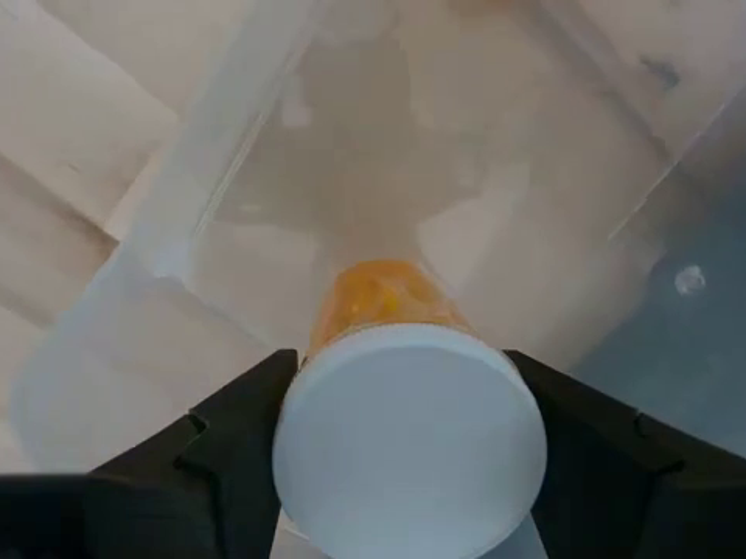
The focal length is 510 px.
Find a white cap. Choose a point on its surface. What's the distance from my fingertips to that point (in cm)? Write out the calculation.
Where the fingertips would meet: pixel (407, 369), depth ~ 10.9 cm
White cap: pixel (409, 449), depth ~ 7.7 cm
Ahead = object depth - fingertip depth = 7.7 - 10.9 = -3.2 cm
Right of the fingertips ~ -0.3 cm
Down from the fingertips ~ 0.7 cm
Straight-line distance = sqrt(ahead**2 + right**2 + down**2) = sqrt((-3.2)**2 + (-0.3)**2 + 0.7**2) = 3.3 cm
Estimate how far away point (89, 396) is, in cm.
18.7
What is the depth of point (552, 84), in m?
0.150
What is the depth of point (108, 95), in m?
0.148
